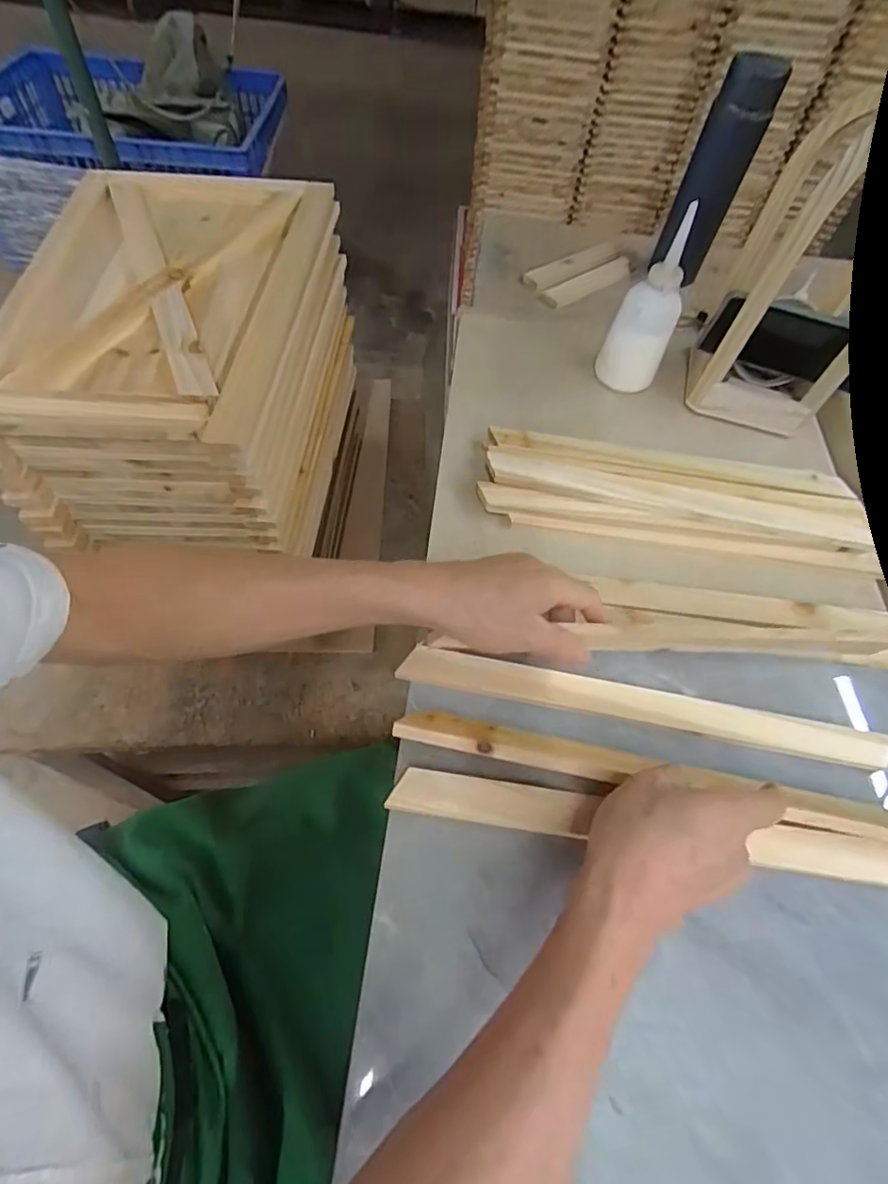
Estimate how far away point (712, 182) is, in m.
0.61
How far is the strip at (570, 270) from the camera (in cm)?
71.4
